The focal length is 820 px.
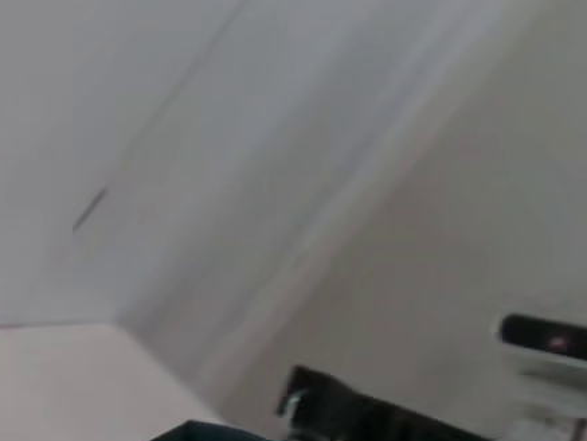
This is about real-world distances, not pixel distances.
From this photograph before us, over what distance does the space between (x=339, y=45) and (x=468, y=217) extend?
2.919 ft

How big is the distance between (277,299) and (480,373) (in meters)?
0.476

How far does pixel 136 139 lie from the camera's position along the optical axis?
61.1 cm

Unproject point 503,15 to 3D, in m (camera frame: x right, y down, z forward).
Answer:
(0.331, -0.326, 1.342)

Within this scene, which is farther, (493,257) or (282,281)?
(493,257)

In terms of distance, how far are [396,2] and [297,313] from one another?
91.4 cm

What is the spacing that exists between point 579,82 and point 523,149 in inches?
6.31

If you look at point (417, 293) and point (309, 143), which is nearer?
point (309, 143)

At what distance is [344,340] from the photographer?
65.85 inches

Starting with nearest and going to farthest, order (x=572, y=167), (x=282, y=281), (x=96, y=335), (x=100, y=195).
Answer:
(x=100, y=195) → (x=96, y=335) → (x=282, y=281) → (x=572, y=167)

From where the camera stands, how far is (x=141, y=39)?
0.528 meters

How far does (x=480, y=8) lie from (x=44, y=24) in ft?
2.875

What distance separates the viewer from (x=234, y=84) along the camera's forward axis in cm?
68.4

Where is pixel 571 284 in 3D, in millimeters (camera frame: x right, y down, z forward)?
(530, 123, 1621)

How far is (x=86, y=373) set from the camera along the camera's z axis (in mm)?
691

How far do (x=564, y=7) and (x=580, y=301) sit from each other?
563 millimetres

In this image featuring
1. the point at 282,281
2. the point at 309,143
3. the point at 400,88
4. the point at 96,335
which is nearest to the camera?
the point at 96,335

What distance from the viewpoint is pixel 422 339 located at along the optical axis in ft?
5.428

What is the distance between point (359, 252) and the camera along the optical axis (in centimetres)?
167.1

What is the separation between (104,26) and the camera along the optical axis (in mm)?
485

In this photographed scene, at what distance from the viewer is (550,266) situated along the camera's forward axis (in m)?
1.625

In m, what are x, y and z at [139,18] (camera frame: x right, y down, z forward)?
(-0.096, -0.127, 0.509)
